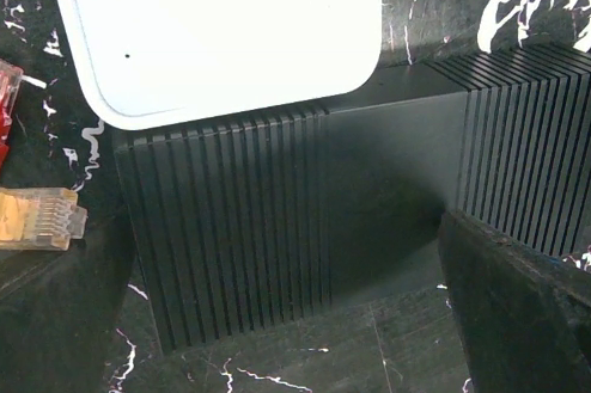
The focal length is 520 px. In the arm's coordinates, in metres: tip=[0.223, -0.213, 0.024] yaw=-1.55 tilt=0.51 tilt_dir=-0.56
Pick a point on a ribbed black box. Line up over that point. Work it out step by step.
Ribbed black box: pixel (290, 198)
Spot straight below the gripper: (285, 218)
Offset right in the picture ≈ -0.002 m
Offset up in the picture ≈ 0.014 m
Picture right, in the arm's axes = (cos(yaw), sin(yaw)) = (cos(-1.55), sin(-1.55)) = (0.021, -1.000)
Picture up, in the arm's axes = (-sin(yaw), cos(yaw)) = (1.000, 0.021)
Move = offset right × picture right + offset up × picture up = -0.002 × (0.021, -1.000) + 0.014 × (1.000, 0.021) = (0.014, 0.002) m
Target = tip + move = (0.223, -0.213) + (0.014, 0.002) = (0.237, -0.211) m
Length of the move = √(0.014² + 0.002²) = 0.014 m
Lined up before moving (within 0.02 m)? 0.014 < 0.02, so yes
